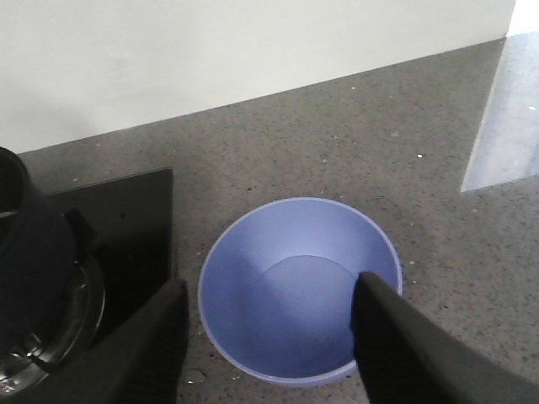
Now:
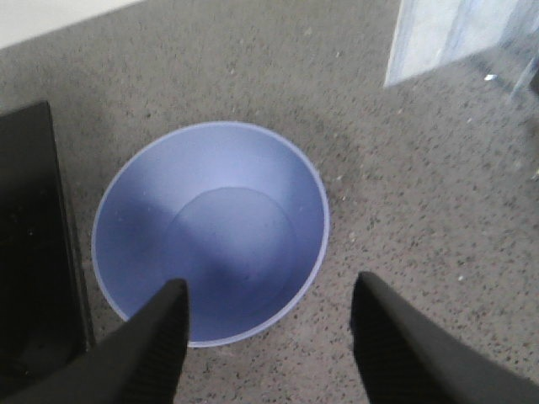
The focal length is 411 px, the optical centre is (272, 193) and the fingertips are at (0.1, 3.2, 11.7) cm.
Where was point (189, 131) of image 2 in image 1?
[285, 203]
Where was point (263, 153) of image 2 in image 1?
[346, 229]
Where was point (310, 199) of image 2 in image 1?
[386, 272]
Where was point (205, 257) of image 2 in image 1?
[282, 313]
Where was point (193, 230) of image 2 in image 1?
[275, 288]
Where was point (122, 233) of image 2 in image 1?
[219, 282]
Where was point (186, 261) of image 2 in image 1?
[266, 313]
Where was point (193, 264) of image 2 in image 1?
[271, 317]
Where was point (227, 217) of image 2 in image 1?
[306, 281]
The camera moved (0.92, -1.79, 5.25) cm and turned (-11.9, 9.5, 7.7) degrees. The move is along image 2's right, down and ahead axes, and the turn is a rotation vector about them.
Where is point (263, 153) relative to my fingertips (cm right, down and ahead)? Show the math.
Same point in image 1: (346, 229)
Lens distortion: small
Corrected for the turn = (346, 229) rotated by (11.9, -9.5, -7.7) degrees = (276, 138)
Shift in y = 138 - 153 = -15 px
Pixels from centre = 138 - 193 = -55 px
Depth = (focal length * move down - pixels from centre * move ahead) / shift = (411 * (-1.79) - (-55) * 5.25) / (-15) = (-735.69 - (-288.75)) / (-15) = -446.94 / (-15) = 29.8 cm
Right of the camera = (x - centre x) * depth / focal length = (263 - 272) * 29.8 / 411 = -0.7 cm
Down from the camera = (y - centre y) * depth / focal length = (153 - 193) * 29.8 / 411 = -2.9 cm
Offset = (right, down, depth) - fingertips = (-0.7, -2.9, 29.8) - (0.1, 3.2, 11.7) = (-0.8, -6.1, 18.1) cm
Would the fingertips close on that exact spot? no
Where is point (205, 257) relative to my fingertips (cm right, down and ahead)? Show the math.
Same point in image 1: (282, 313)
Lens distortion: small
Corrected for the turn = (282, 313) rotated by (11.9, -9.5, -7.7) degrees = (224, 227)
Shift in y = 227 - 257 = -30 px
Pixels from centre = 227 - 193 = 34 px
Depth = (focal length * move down - pixels from centre * move ahead) / shift = (411 * (-1.79) - 34 * 5.25) / (-30) = (-735.69 - 178.5) / (-30) = -914.19 / (-30) = 30.5 cm
Right of the camera = (x - centre x) * depth / focal length = (205 - 272) * 30.5 / 411 = -5.0 cm
Down from the camera = (y - centre y) * depth / focal length = (257 - 193) * 30.5 / 411 = 4.7 cm
Offset = (right, down, depth) - fingertips = (-5.0, 4.7, 30.5) - (0.1, 3.2, 11.7) = (-5.1, 1.5, 18.8) cm
Would the fingertips close on that exact spot? no
